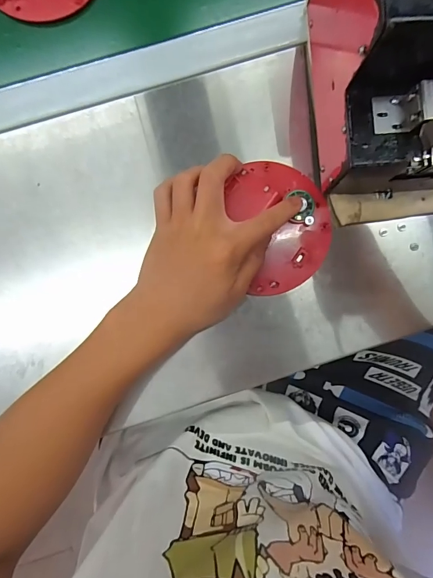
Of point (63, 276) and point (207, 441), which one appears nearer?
point (63, 276)

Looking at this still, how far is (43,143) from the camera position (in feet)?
1.120

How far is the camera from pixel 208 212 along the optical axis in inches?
11.31

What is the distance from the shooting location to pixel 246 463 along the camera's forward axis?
377 mm

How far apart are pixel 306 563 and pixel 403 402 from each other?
0.942 ft

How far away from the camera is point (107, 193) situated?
0.340 metres

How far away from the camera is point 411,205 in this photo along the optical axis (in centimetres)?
33.1

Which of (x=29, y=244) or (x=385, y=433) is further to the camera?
(x=385, y=433)

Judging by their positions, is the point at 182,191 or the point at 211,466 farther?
the point at 211,466

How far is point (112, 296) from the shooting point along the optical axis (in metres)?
0.347

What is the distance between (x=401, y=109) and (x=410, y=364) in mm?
357

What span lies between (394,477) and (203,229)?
1.327ft

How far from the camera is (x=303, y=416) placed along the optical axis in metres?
0.427

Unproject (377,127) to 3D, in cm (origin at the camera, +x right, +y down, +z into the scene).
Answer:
(11.6, -11.6, 25.4)

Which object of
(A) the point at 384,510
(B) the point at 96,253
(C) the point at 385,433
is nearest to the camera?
(B) the point at 96,253

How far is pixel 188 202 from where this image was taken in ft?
0.975

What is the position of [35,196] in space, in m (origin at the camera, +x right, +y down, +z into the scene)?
(-0.168, -0.086, 0.343)

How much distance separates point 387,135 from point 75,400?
0.304 metres

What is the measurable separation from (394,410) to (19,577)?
460 mm

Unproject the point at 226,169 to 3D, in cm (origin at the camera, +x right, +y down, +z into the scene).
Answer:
(0.9, -9.6, 28.8)

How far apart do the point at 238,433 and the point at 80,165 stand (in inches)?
12.41

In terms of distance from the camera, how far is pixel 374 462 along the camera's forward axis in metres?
0.455

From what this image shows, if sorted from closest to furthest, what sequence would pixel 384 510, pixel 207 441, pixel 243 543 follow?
pixel 243 543 < pixel 207 441 < pixel 384 510
